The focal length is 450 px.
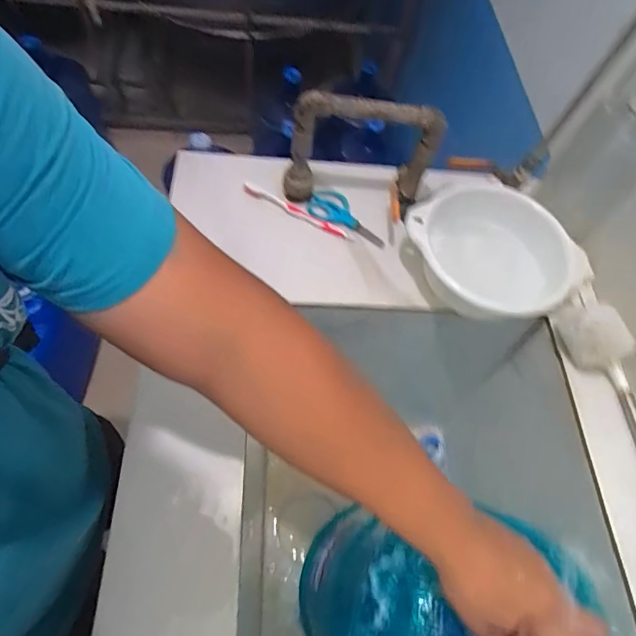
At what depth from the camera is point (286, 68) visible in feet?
5.089

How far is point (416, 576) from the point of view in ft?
1.391

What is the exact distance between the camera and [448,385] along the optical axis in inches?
31.53

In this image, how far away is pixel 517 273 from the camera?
1.950 feet

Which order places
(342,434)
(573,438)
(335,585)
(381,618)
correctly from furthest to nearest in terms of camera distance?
(573,438)
(335,585)
(381,618)
(342,434)

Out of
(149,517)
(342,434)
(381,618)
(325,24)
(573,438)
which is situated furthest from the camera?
(325,24)

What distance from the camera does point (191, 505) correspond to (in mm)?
473

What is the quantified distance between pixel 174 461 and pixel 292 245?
1.150 ft

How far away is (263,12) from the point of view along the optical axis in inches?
61.84

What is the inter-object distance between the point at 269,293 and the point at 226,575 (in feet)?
1.014

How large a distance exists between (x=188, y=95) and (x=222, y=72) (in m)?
0.182

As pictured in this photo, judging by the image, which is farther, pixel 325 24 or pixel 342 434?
pixel 325 24

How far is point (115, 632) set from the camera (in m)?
0.412

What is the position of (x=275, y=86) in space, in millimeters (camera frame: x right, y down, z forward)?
(-149, -822, 1612)

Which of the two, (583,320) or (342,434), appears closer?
(342,434)

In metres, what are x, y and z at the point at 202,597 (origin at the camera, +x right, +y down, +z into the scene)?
(-0.111, 0.268, 0.437)

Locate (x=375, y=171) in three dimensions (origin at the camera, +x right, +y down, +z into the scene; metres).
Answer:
(0.094, -0.238, 0.740)

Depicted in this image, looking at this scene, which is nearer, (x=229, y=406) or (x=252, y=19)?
(x=229, y=406)

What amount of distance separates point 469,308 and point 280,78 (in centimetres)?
130.4

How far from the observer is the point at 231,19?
1566 millimetres

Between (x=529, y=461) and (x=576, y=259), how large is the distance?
1.250 ft

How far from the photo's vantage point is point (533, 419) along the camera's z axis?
75.7 centimetres

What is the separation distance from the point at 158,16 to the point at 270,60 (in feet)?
1.407
